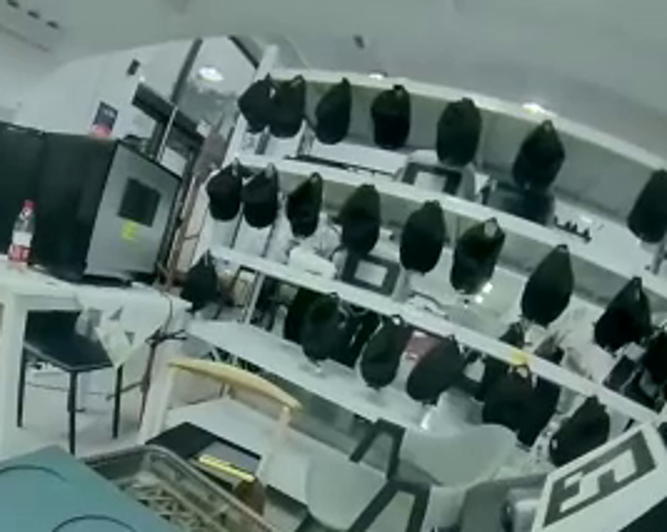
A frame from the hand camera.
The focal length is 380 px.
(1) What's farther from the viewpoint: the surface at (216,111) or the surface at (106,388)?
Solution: surface at (216,111)
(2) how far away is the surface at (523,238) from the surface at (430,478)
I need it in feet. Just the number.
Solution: 2.9
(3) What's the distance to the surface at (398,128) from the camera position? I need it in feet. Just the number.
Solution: 4.7
